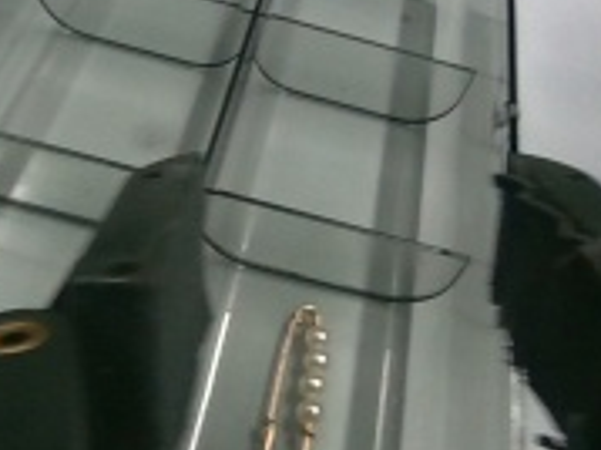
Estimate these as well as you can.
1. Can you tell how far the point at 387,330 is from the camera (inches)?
The camera is 6.7 inches from the point at 387,330.
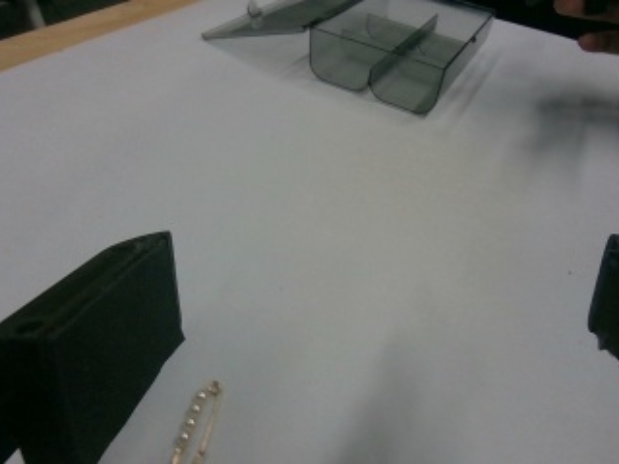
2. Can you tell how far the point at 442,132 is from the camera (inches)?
The camera is 13.4 inches from the point at 442,132.
